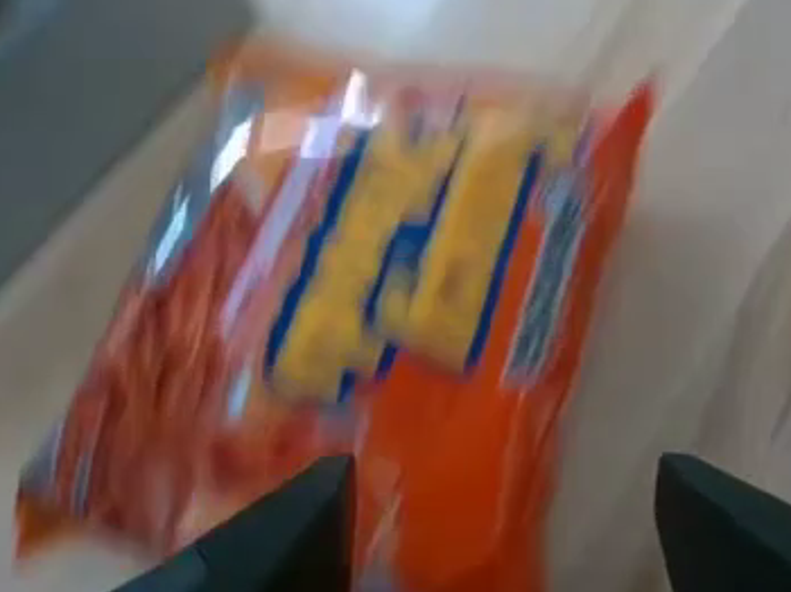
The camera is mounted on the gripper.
how far in front of the tool tip is the orange Maruchan noodle packet located at [351, 315], along the approach
I need it in cm. Return JSON.
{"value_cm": 5}

In the left-right direction, how far is the orange Maruchan noodle packet located at [351, 315] from the fingers in cm? Return JSON. Count right as positive.
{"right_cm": -3}

